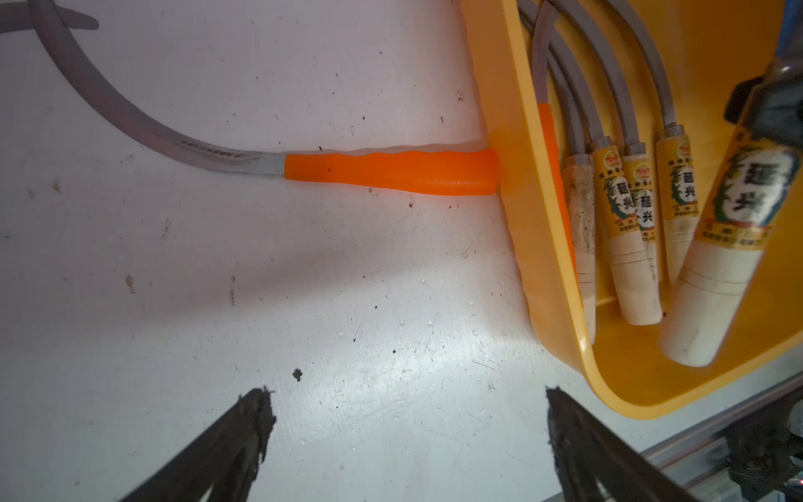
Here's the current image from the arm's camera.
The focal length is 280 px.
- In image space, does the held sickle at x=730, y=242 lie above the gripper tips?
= Yes.
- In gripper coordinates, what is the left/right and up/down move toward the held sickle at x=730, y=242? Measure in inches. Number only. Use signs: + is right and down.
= (6.5, -1.0)
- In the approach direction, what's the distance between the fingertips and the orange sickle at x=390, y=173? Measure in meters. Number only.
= 0.128
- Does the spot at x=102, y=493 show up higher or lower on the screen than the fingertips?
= Lower.
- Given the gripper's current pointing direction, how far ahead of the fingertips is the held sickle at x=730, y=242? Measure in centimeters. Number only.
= 6.4
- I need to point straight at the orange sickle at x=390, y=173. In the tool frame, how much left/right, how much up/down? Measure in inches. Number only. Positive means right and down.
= (-0.3, -1.7)
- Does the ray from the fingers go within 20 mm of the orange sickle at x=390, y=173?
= No.
